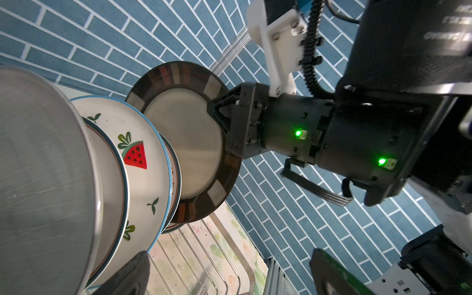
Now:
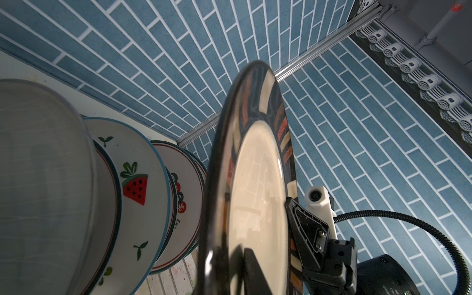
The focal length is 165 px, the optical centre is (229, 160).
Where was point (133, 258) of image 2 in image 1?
[149, 214]
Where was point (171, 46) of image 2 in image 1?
[136, 8]
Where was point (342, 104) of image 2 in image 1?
[337, 32]
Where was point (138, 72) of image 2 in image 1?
[110, 49]
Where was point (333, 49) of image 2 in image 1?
out of view
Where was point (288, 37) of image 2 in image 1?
out of view
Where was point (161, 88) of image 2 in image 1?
[139, 62]
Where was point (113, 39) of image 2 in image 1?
[72, 15]
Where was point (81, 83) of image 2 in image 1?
[57, 75]
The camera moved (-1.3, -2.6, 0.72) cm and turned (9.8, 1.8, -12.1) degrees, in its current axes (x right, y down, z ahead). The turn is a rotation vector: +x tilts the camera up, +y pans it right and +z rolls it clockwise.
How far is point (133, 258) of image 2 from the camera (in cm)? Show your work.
Same point in image 1: (149, 214)
Lens distortion: small, but non-square pixels can throw off triangulation
Depth by eye ≈ 17.0 cm
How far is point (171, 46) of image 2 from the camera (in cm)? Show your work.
Same point in image 1: (136, 8)
Lens distortion: small, but non-square pixels can throw off triangulation
Depth by eye ≈ 43.9 cm
